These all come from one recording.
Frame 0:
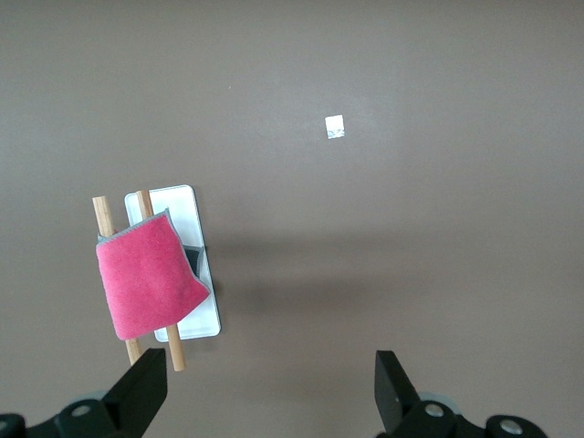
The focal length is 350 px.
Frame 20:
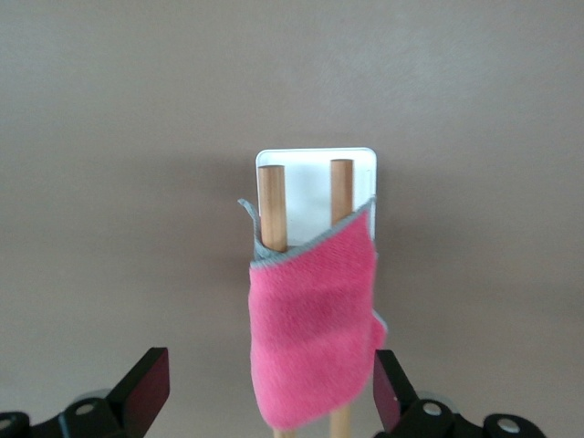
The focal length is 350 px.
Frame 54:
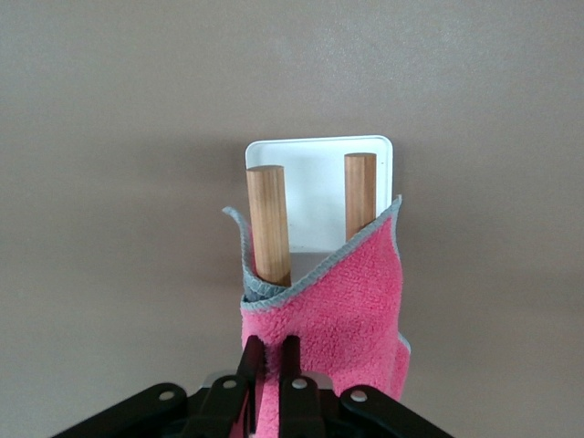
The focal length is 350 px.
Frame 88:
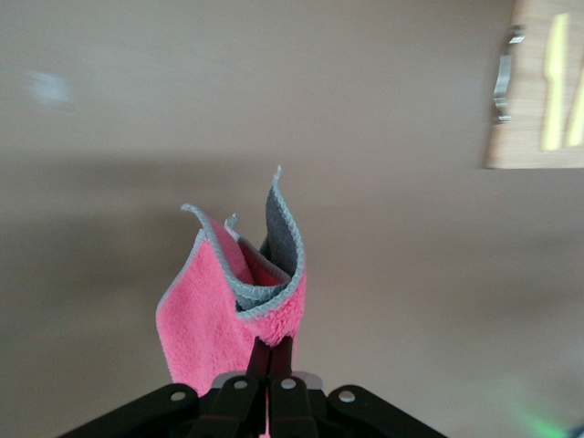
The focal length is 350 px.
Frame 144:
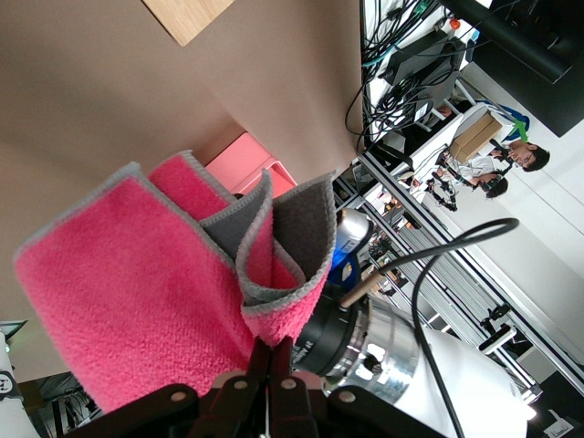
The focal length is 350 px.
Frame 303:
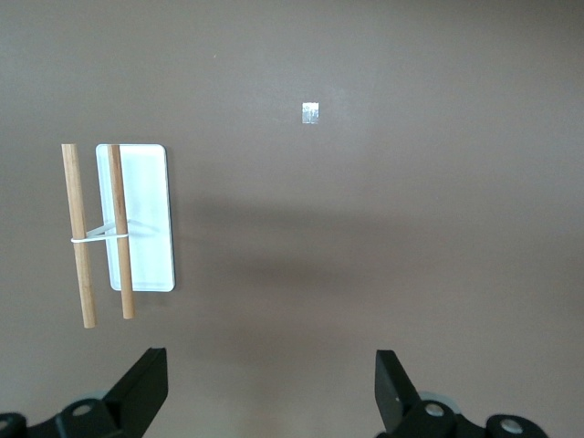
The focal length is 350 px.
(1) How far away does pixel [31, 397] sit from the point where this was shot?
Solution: around 65.0 centimetres
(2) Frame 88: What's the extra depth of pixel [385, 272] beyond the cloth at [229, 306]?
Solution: around 30.6 centimetres
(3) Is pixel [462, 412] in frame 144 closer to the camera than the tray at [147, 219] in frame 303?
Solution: yes
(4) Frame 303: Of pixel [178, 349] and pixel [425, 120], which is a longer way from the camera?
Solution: pixel [178, 349]
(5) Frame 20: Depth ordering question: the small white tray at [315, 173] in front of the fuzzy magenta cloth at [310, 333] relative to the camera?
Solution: no
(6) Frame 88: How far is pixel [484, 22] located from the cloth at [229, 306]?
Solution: around 46.3 centimetres
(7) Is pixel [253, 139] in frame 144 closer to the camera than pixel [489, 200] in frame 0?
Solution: no
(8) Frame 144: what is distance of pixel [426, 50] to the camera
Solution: around 98.2 centimetres
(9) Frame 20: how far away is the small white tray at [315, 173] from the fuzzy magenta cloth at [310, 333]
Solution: around 14.8 centimetres
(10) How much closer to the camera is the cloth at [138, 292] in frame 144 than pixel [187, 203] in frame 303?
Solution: 37.8 centimetres
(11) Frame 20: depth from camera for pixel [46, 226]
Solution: around 36.7 centimetres
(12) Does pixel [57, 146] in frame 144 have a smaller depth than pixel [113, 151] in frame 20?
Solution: no
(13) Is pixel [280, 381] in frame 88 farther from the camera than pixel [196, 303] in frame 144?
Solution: no
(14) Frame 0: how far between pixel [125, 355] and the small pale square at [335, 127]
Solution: around 49.8 centimetres
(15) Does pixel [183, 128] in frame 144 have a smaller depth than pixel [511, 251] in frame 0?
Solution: no
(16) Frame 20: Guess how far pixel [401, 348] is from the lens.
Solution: around 36.4 centimetres
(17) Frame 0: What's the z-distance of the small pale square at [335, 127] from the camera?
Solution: around 51.1 centimetres
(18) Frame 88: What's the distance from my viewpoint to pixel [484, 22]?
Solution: around 42.7 centimetres
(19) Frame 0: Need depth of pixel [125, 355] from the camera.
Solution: around 58.1 centimetres
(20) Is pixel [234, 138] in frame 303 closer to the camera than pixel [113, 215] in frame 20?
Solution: no
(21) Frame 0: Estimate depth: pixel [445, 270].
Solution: around 53.4 centimetres
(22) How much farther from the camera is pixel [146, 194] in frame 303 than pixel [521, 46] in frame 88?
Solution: 10.6 centimetres
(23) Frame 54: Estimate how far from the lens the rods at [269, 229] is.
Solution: around 14.4 centimetres
